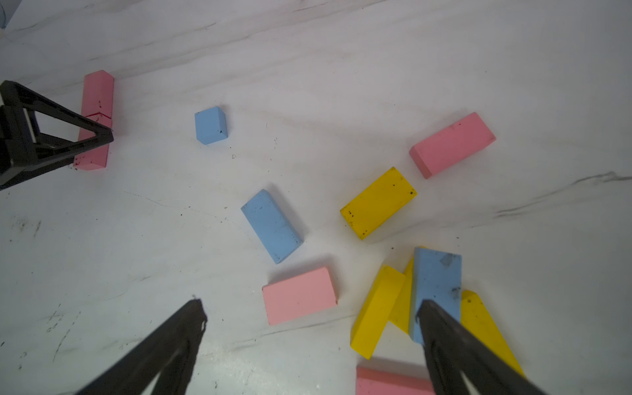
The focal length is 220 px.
Distance from the fingertips to the long pink brick at <374, 383>: 11.6 centimetres.
In the wrist view, the vertical jog that puts the tool tip in line with the light blue block at <211, 130> is 3.5 centimetres up.
To reach the pink block at <468, 135>, the hand has to go right.
Measured against the claw, the light blue block at <211, 130> lies left.
